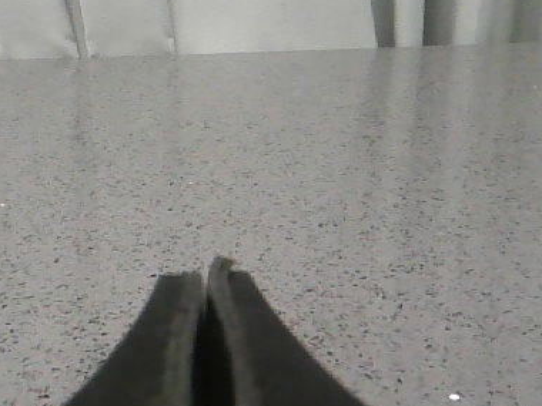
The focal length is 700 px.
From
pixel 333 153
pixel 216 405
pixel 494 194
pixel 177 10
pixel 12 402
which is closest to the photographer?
pixel 216 405

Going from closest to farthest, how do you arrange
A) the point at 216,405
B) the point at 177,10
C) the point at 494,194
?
the point at 216,405 → the point at 494,194 → the point at 177,10

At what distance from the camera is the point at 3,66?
64.9 centimetres

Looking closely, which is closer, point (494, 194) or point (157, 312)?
point (157, 312)

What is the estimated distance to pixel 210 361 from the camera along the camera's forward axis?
0.108m

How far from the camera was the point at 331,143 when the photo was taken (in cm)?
45.1

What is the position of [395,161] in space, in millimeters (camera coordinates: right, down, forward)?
(73, -25, 420)

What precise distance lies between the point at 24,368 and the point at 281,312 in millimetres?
99

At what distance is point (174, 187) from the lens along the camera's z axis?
38.9 cm

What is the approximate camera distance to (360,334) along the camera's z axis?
0.269 metres

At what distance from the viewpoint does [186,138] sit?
46.0 cm

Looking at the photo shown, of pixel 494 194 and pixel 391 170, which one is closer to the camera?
pixel 494 194

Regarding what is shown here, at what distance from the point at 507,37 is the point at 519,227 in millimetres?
425

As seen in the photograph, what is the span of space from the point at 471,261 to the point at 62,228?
19.4cm

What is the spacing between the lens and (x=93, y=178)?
1.322 ft

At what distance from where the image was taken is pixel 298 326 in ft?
0.895

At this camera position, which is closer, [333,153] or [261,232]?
[261,232]

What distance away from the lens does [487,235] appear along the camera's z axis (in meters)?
0.339

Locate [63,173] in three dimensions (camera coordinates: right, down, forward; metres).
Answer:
(-0.124, -0.018, 0.410)

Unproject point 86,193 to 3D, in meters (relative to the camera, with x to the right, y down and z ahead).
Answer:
(-0.103, -0.005, 0.384)

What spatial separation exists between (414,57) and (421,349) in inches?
16.77

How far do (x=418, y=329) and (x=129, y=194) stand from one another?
0.180 meters

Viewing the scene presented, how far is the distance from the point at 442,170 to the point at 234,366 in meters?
0.336
